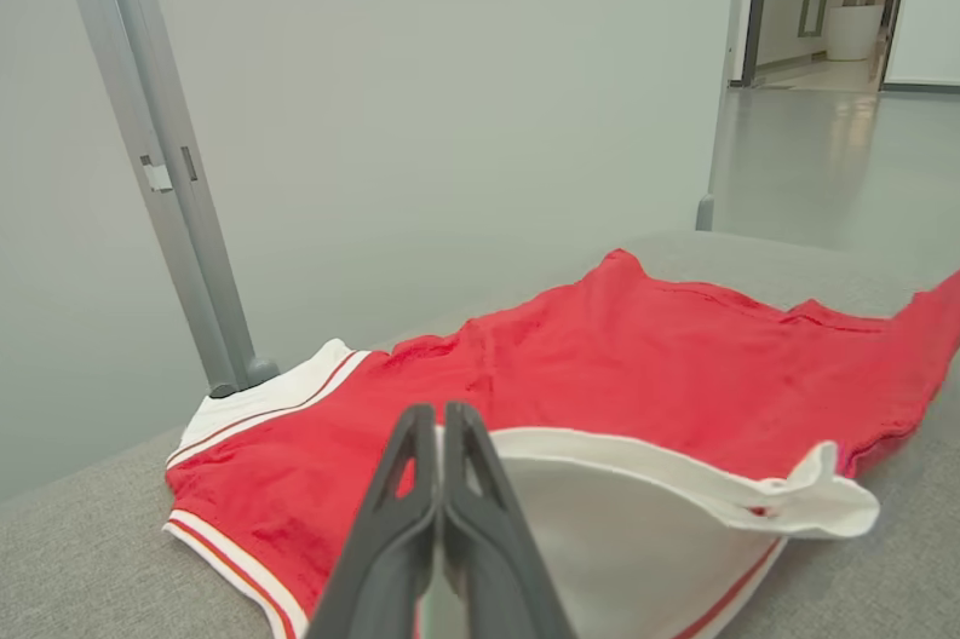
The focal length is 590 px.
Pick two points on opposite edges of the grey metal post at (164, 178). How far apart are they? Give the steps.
True size: about 6.9 cm
Edge pixels: (139, 187), (202, 167)
Size in the image = sqrt((202 - 139)^2 + (187 - 167)^2) = 66 px
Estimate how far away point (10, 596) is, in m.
0.279
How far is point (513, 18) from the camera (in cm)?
78.3
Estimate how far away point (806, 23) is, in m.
3.904
